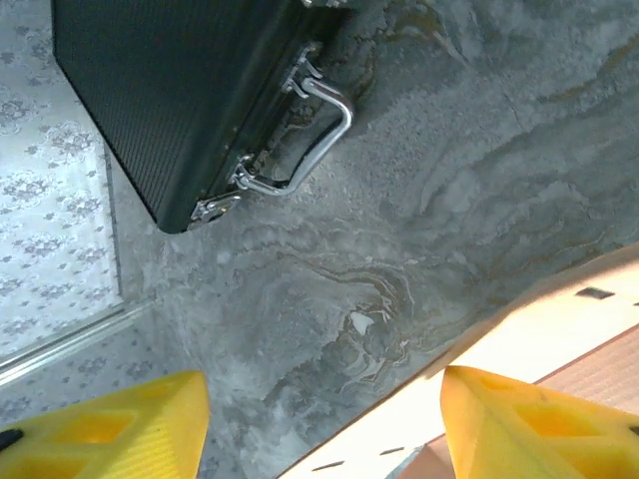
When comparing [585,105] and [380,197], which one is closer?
[585,105]

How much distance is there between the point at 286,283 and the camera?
0.344m

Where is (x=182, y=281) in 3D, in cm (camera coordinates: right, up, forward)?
(-18.3, -5.6, 51.5)

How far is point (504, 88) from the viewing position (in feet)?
0.551

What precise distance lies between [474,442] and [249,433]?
550mm

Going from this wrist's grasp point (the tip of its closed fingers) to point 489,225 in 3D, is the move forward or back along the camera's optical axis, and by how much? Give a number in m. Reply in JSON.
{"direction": "forward", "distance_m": 0.103}

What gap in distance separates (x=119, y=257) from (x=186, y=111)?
22.00 inches

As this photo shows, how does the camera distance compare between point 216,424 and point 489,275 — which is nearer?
point 489,275

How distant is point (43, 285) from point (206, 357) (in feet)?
1.059

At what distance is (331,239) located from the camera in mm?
282

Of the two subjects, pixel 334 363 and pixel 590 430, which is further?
pixel 334 363

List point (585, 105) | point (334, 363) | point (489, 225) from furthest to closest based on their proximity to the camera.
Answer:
point (334, 363) → point (489, 225) → point (585, 105)

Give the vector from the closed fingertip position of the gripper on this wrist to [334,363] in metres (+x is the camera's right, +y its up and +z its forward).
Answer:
(0.011, -0.072, 0.244)

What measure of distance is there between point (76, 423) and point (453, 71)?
0.190 metres

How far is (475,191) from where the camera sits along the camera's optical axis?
194mm

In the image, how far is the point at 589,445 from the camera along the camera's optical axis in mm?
59

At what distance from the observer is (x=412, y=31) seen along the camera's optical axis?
18.6cm

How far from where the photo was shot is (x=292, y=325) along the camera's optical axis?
14.27 inches

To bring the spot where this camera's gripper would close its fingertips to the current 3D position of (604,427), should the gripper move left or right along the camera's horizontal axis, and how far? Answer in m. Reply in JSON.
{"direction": "right", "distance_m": 0.045}

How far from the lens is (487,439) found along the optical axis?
0.069m

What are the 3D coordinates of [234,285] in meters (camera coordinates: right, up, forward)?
(-0.092, -0.049, 0.413)

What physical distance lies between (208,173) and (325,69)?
102 millimetres

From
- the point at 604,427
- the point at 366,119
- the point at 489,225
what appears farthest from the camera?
the point at 366,119

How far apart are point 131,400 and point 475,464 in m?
0.068

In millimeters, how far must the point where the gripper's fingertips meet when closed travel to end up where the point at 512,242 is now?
139

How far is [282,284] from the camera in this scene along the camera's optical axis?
34.8cm

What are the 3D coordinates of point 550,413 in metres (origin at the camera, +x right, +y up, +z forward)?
(0.042, -0.032, 0.071)
